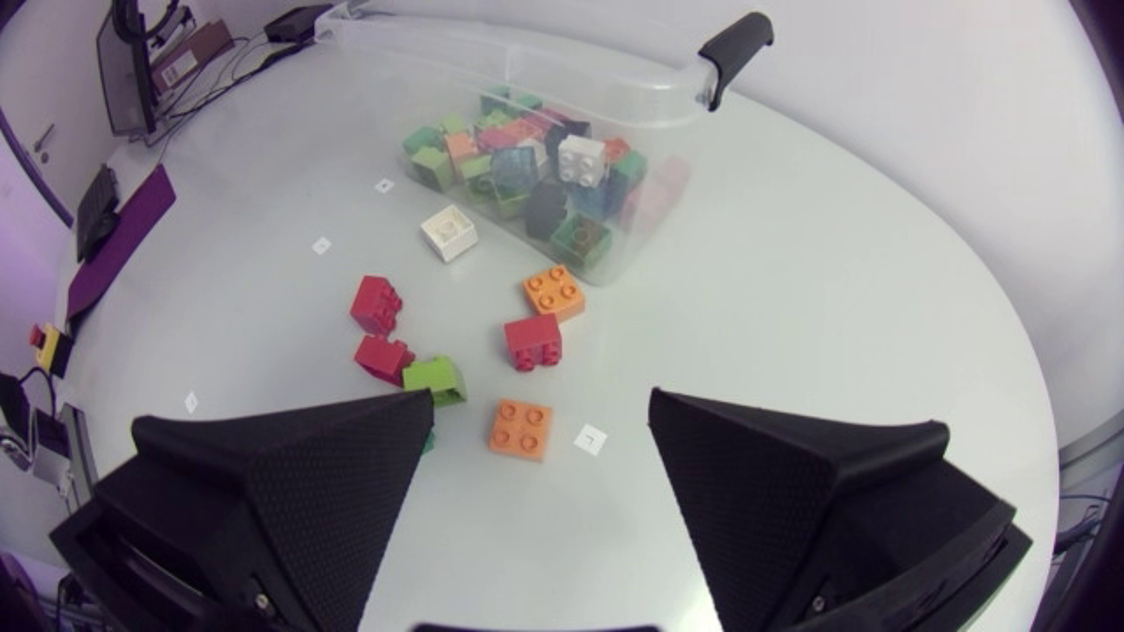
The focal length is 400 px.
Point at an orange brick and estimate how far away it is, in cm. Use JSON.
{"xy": [518, 430], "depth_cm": 21.8}
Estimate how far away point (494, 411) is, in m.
0.243
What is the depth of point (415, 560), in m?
0.194
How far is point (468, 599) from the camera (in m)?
0.182
